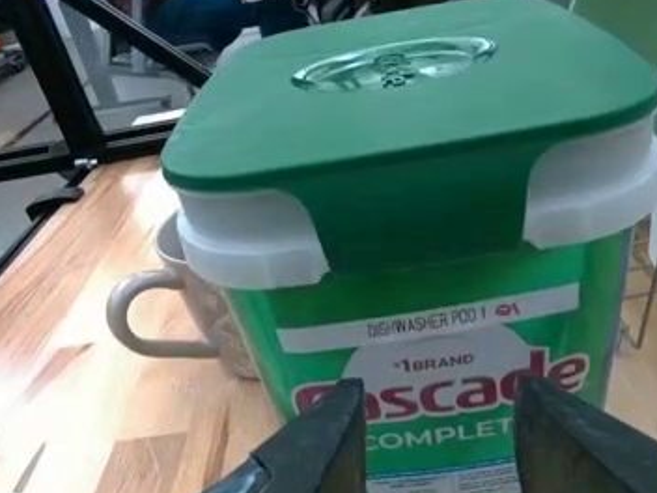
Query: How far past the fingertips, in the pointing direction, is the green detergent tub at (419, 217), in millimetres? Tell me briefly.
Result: 40 millimetres or so.
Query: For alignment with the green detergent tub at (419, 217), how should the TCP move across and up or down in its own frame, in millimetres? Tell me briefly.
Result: Jog 1 millimetre to the left and 26 millimetres up.
